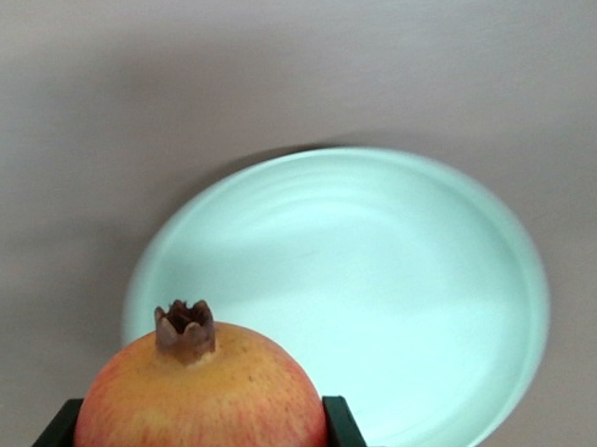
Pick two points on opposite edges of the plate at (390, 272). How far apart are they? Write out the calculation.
Physical size ~ 20.9 cm
Edge pixels: (182, 208), (539, 363)
Apparent size = sqrt((539 - 182)**2 + (363 - 208)**2) = 389 px
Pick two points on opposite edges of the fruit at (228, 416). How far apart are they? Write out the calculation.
Physical size ~ 6.6 cm
Edge pixels: (79, 416), (324, 416)
Apparent size = 324 - 79 = 245 px
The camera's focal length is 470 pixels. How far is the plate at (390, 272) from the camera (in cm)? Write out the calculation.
Distance from the camera = focal length * physical size / apparent size = 470 * 20.9 / 389 = 25.3 cm
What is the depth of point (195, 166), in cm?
25.7
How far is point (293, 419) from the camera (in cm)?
11.9
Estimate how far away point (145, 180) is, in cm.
26.2
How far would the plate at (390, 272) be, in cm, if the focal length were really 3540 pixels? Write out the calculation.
Distance from the camera = focal length * physical size / apparent size = 3540 * 20.9 / 389 = 190.2 cm
